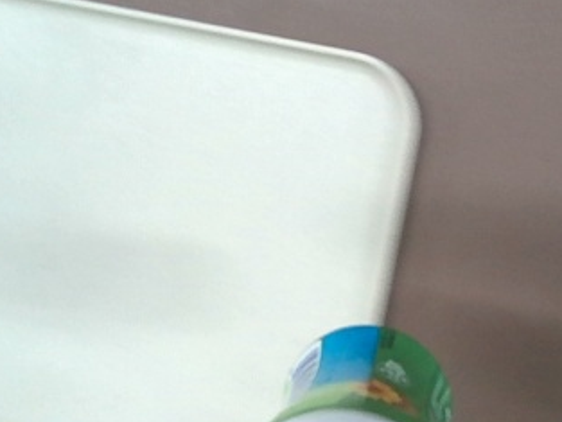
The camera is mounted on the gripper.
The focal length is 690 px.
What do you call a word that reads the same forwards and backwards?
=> A palindrome
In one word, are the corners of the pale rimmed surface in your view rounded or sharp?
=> Rounded
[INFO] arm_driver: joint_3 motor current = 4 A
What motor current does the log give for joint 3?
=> 4 A
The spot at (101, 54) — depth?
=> ~14.9 inches
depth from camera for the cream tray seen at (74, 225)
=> ~15.8 inches
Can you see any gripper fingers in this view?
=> No, none are visible.
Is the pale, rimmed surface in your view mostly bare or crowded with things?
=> It is mostly bare.
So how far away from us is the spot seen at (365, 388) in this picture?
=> ~6.3 inches
